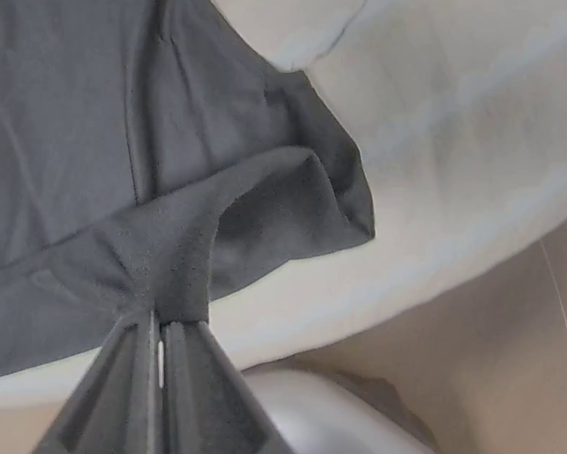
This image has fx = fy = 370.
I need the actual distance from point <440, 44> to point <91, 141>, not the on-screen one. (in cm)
23.8 cm

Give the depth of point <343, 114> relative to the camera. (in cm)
22.5 cm

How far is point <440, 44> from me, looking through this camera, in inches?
8.5 in

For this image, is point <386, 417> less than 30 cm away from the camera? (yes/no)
No

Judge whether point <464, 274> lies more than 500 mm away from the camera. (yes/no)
No

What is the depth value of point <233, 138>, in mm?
222 mm

